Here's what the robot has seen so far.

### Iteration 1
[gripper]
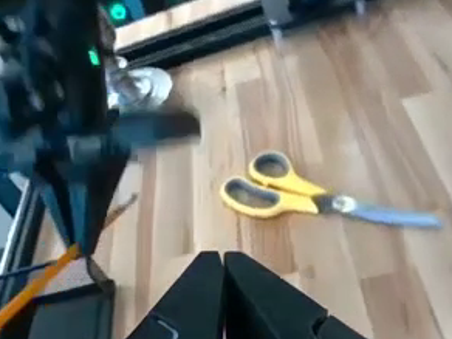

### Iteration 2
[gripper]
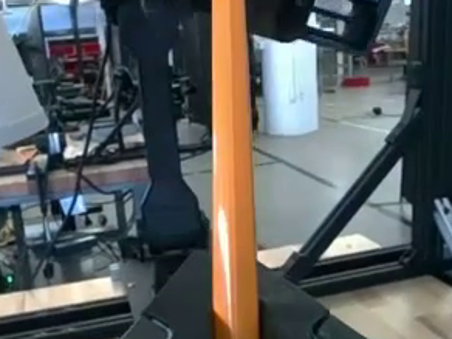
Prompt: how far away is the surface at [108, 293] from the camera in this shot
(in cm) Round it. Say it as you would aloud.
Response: Seventy-one centimetres.

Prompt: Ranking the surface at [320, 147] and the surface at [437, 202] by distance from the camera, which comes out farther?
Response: The surface at [320, 147].

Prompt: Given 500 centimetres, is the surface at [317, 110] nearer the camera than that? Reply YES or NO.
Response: NO.

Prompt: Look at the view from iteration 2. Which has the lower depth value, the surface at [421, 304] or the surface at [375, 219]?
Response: The surface at [421, 304].

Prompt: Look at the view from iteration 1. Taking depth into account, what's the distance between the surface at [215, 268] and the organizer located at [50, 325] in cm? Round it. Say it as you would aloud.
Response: Forty-one centimetres.

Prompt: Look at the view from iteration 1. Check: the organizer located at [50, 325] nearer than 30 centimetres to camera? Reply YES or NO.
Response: NO.

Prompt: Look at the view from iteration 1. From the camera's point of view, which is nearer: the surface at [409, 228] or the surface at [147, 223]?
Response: The surface at [409, 228].

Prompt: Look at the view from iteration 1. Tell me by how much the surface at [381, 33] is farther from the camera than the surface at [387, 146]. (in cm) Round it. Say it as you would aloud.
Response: Thirteen centimetres.

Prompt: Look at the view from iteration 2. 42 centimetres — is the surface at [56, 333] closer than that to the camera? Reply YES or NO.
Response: NO.

